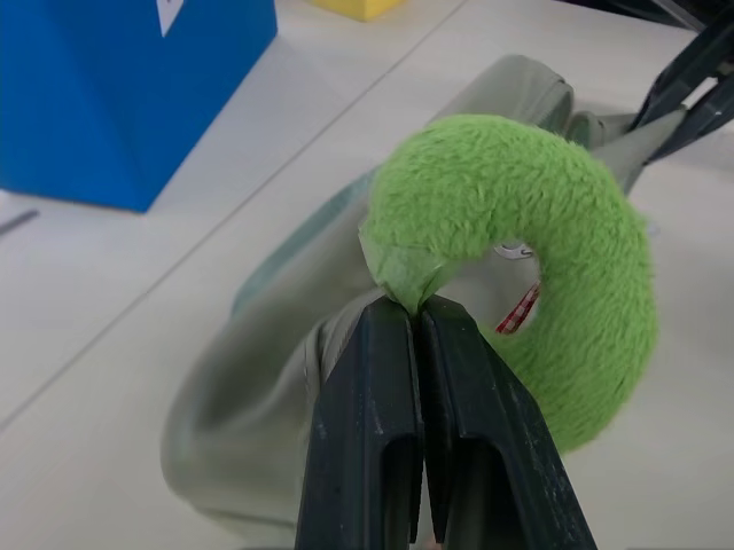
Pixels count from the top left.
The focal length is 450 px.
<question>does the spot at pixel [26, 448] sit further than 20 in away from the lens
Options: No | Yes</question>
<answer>No</answer>
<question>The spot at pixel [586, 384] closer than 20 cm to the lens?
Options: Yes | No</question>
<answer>Yes</answer>
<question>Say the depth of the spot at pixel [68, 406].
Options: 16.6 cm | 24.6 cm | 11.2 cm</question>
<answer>24.6 cm</answer>
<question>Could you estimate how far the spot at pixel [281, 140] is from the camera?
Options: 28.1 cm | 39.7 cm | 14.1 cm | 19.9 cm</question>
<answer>39.7 cm</answer>
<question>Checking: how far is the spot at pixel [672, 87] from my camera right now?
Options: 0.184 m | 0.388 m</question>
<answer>0.184 m</answer>
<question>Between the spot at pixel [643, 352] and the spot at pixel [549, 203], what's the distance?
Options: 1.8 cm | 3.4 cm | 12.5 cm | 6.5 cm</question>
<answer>3.4 cm</answer>
